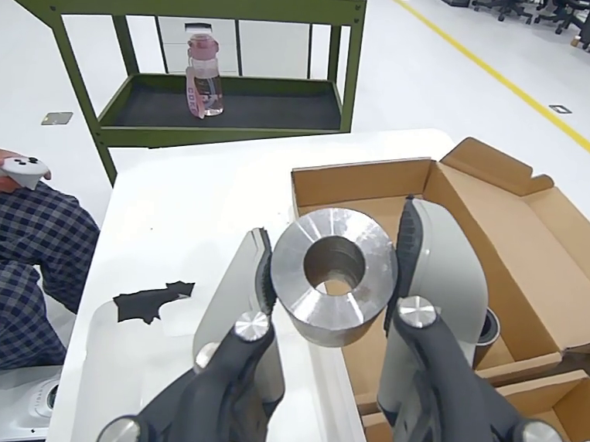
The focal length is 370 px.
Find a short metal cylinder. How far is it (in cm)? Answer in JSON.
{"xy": [337, 246], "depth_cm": 11.7}
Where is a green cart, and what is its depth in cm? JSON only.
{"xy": [148, 110], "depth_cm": 106.8}
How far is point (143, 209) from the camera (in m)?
0.528
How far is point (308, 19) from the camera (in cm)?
76.9
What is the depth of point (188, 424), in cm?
6.6
